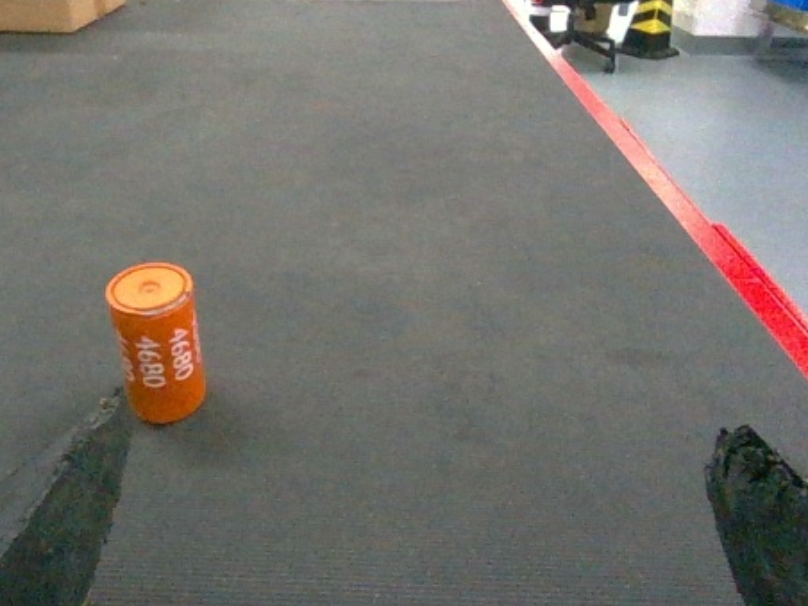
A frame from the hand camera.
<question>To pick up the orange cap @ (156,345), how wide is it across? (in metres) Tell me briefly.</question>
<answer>Around 0.04 m, I'd say.</answer>
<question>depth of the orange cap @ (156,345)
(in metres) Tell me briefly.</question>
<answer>I'd estimate 0.37 m.</answer>
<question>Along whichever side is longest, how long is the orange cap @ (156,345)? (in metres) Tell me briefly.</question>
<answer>I'd say 0.09 m.</answer>
